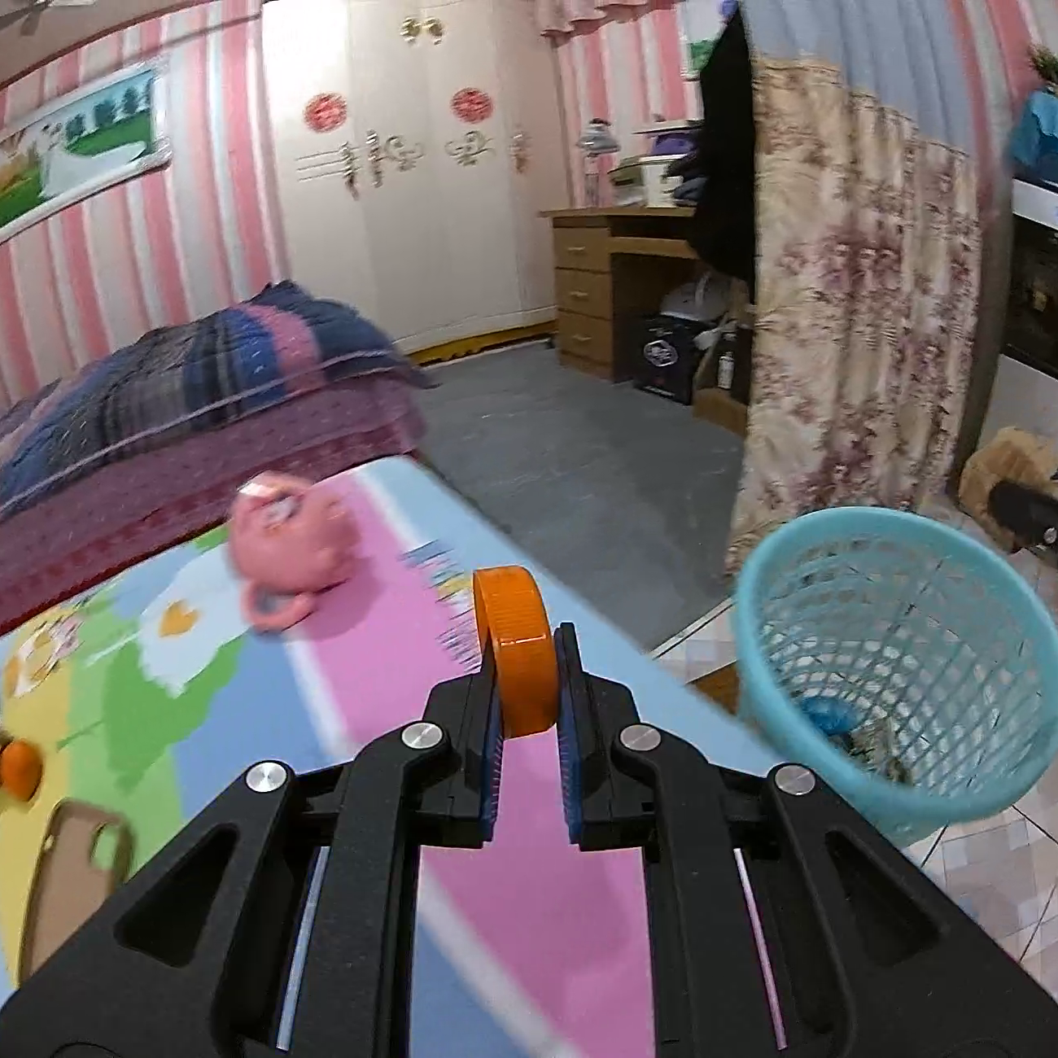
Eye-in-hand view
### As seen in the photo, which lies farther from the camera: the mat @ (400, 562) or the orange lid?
The mat

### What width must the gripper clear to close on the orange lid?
Approx. 12 mm

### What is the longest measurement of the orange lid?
Approx. 35 mm

